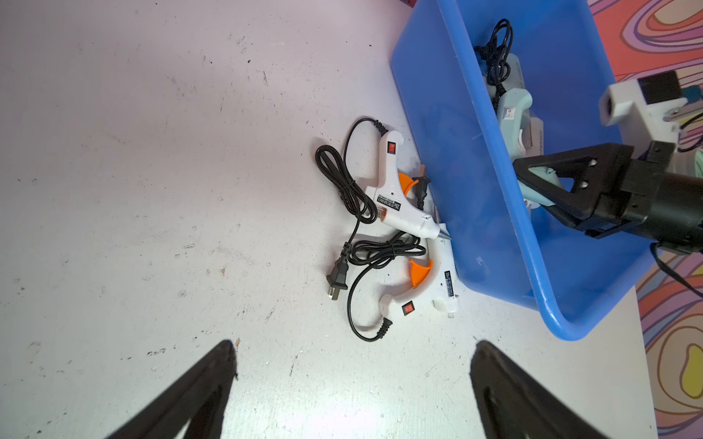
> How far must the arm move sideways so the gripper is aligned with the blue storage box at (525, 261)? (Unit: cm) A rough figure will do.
16 cm to the right
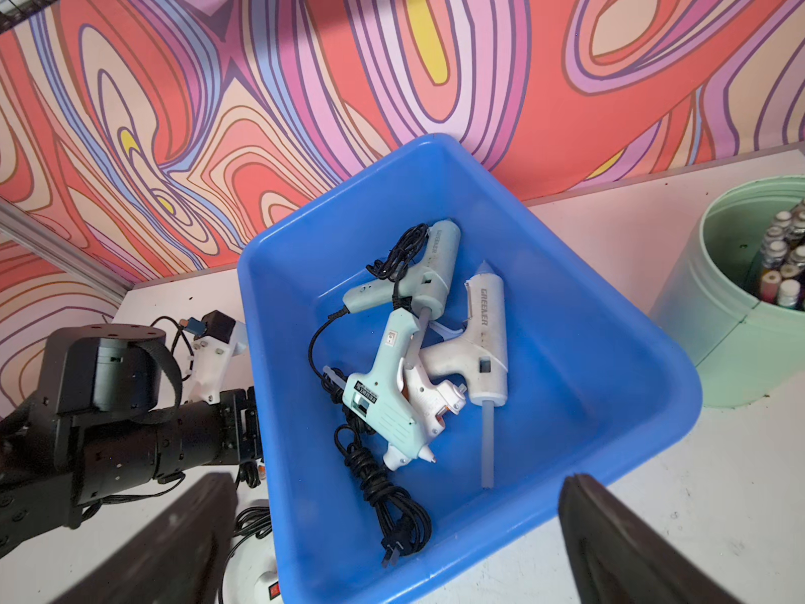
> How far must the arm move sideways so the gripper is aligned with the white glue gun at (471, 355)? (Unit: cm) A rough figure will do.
7 cm to the right
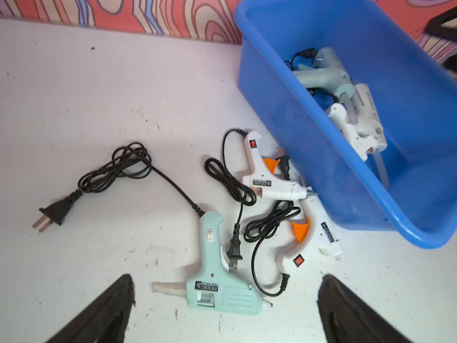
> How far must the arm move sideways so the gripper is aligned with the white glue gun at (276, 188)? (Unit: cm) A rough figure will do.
8 cm to the right
